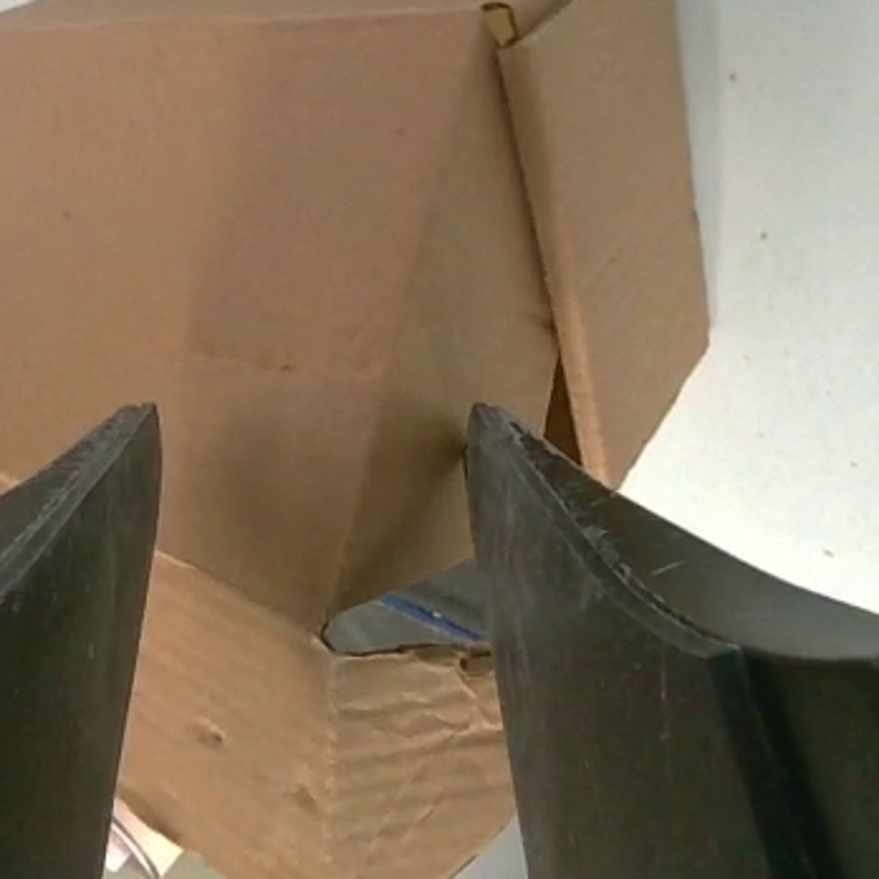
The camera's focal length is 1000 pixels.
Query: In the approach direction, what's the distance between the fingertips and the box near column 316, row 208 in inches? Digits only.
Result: 1.3
